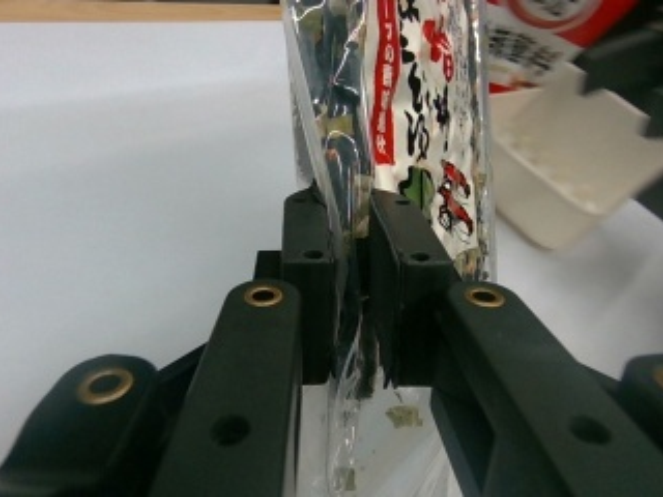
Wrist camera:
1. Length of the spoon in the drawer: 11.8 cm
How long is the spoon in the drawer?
The spoon in the drawer is 11.8 cm long.
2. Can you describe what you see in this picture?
A black two-fingered gripper is holding a clear plastic packet with a Japanese-style label and dried bits inside, above a white surface with a pale open container and some red and white packaging behind it.
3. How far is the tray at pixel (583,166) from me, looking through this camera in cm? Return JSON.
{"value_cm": 44.3}
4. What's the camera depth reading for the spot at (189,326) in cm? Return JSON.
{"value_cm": 21.6}
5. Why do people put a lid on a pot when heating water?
A lid traps heat and steam, so the water boils faster.
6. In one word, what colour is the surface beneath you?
White
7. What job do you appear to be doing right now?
I appear to be picking up or moving a packet of dried food.
